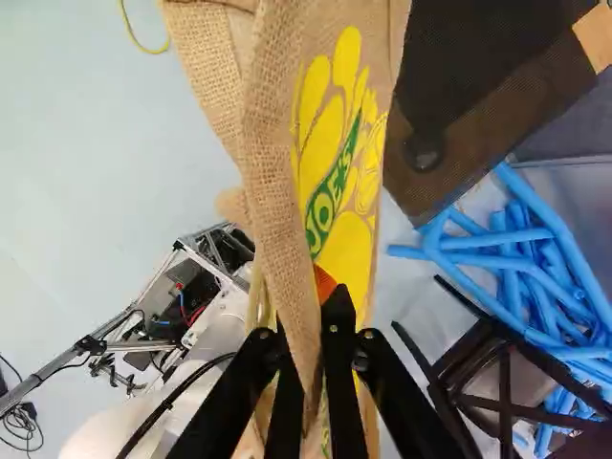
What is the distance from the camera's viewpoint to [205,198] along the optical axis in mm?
1134

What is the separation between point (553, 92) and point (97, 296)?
195.0 cm

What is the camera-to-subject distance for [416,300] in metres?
1.28

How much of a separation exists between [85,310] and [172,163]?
0.96 m

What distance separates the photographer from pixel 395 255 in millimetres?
1173

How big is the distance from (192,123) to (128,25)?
491 millimetres

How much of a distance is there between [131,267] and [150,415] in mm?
1109

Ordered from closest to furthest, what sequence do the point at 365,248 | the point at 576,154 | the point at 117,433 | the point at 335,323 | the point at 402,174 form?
the point at 335,323 < the point at 365,248 < the point at 117,433 < the point at 402,174 < the point at 576,154

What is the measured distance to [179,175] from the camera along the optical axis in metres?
1.11

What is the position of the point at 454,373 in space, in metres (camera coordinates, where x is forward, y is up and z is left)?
(0.867, -0.514, -0.535)

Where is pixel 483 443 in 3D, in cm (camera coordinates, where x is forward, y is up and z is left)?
(150.5, -138.7, -114.6)

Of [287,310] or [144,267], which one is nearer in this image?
[287,310]

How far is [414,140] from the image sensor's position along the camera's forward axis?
50.3cm

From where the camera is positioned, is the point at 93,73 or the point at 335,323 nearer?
the point at 335,323

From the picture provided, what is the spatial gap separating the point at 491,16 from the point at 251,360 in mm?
736

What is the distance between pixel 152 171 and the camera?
109.9cm

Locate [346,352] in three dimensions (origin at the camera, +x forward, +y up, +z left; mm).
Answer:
(116, -58, -16)

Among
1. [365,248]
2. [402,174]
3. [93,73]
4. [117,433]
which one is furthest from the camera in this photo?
[93,73]

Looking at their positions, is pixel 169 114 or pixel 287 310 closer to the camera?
pixel 287 310

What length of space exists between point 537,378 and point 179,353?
129.2 centimetres

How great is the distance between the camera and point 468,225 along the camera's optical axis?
112.2cm

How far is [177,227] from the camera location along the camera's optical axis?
1.16m

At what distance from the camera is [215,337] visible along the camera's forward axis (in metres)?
0.56
